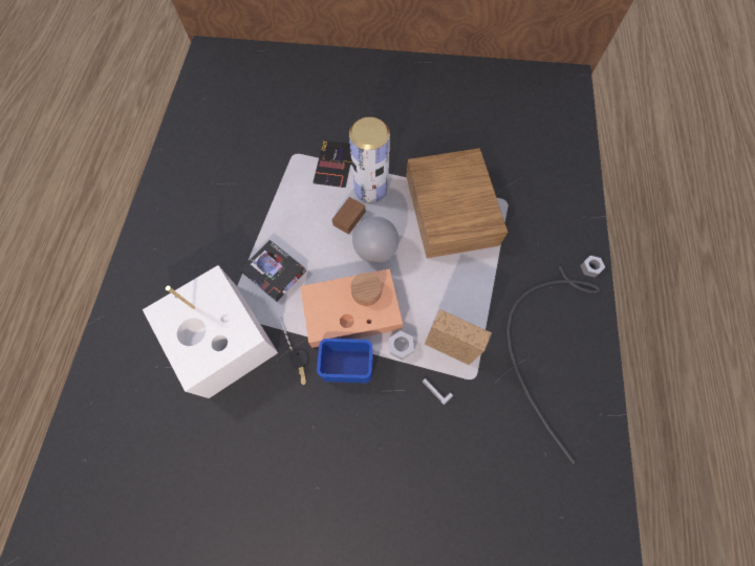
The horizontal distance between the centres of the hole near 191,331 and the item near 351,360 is 19 cm.
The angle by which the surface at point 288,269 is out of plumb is 90°.
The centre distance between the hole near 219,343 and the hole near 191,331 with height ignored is 4 cm.
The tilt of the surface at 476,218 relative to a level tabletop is 0°.
